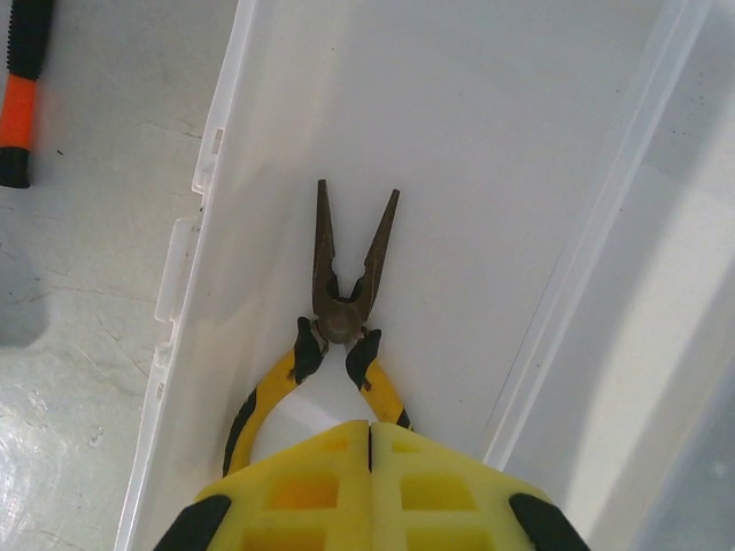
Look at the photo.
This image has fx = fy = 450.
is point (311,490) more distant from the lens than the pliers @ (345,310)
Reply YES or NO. NO
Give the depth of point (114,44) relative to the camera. Approx. 194 mm
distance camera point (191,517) Approx. 61 mm
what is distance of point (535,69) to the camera Approx. 172 mm
